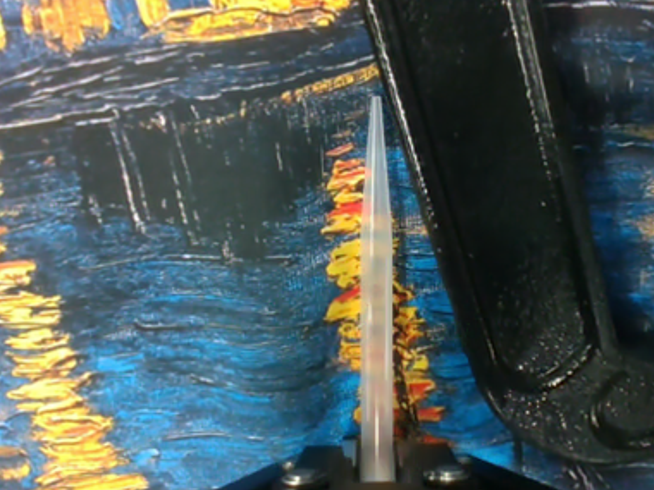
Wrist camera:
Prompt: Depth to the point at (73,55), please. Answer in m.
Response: 0.223

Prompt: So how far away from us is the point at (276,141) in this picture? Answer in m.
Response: 0.227

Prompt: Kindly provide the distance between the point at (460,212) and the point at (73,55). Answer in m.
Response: 0.117

